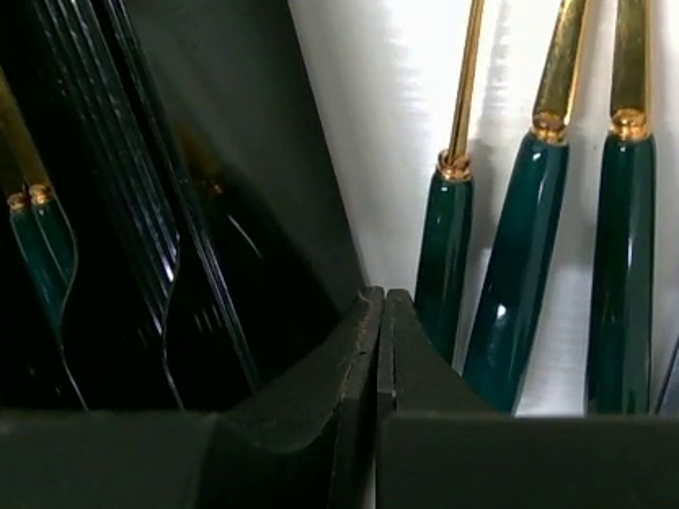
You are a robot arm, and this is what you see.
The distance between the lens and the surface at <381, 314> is 123 millimetres.
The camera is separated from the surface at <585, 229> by 143 millimetres.
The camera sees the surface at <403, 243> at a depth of 171 millimetres.
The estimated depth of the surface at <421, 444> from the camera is 33 millimetres.
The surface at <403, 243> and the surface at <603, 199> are 56 millimetres apart.
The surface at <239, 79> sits 137 millimetres from the camera.
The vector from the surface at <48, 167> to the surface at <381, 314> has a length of 132 millimetres.
